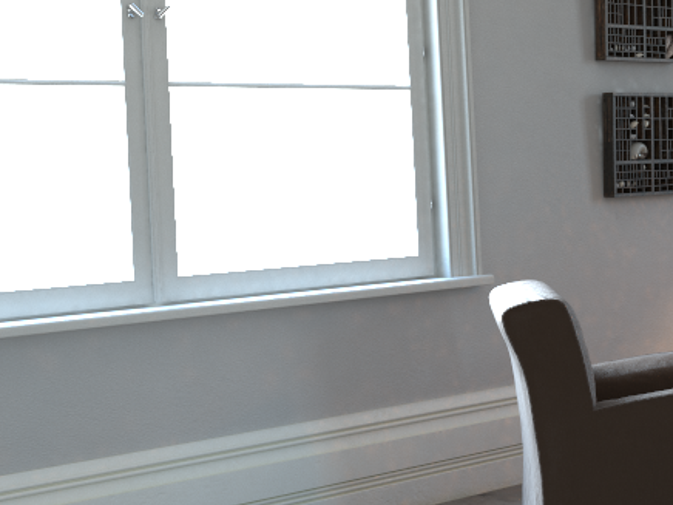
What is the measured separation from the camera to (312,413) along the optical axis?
4535mm

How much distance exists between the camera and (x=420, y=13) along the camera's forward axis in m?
4.86

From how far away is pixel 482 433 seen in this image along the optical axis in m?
4.93

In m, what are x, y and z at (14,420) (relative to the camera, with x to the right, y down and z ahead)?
(-0.90, 0.47, 3.93)

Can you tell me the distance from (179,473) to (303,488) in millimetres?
454

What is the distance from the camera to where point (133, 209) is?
418 cm

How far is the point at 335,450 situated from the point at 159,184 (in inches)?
41.8

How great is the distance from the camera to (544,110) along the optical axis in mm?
5177

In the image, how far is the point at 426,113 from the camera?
490 centimetres

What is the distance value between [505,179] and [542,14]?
671 millimetres

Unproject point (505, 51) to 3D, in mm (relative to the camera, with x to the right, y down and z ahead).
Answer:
(632, -750, 5058)

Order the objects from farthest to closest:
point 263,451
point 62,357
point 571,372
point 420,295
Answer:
point 420,295 > point 263,451 > point 62,357 > point 571,372

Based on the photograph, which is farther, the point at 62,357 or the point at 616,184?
the point at 616,184

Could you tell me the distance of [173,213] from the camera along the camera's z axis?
14.0 ft

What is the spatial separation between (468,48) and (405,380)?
3.96 feet

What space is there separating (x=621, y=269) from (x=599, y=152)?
0.48m

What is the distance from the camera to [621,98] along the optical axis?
533cm

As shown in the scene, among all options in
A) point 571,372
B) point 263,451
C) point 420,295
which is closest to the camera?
point 571,372

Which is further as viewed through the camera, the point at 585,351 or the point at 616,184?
the point at 616,184

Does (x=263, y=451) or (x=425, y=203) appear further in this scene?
(x=425, y=203)

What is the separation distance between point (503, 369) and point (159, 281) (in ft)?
4.79

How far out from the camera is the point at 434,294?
4.85 m

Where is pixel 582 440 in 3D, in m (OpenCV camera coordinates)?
(0.63, 0.48, 3.52)
